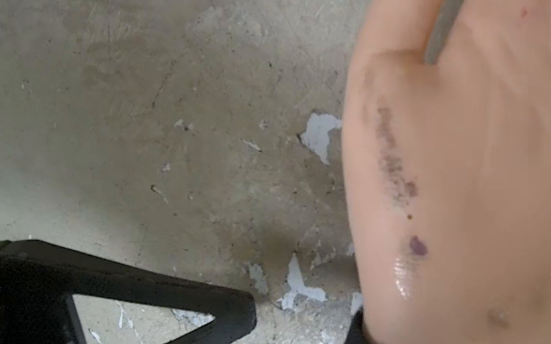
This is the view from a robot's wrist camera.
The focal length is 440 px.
Tell me the distance from the camera to the spot at pixel <469, 332>. [inches] Round it. Just the number.
4
Tell me the distance from the camera to the spot at pixel <226, 207>. [inches] Round it. Just the number.
8
Tell me the distance from the camera to the spot at pixel <35, 95>. [inches] Round it. Just the number.
11
Tell me the distance from the camera to the spot at pixel <36, 95>. [inches] Round it. Just the number.
11
Tell me the distance from the camera to the spot at pixel <457, 110>. [inches] Round it. Just the number.
4
Tell me the distance from the camera to the spot at pixel <396, 88>. [inches] Round it. Just the number.
4
Find the real distance, not the image one, between the spot at pixel <36, 95> and the spot at pixel <469, 332>. [inches] Round it. Just the number.
10
Give me the range from the camera to the spot at pixel <258, 11>. [inches] Round it. Just the number.
8
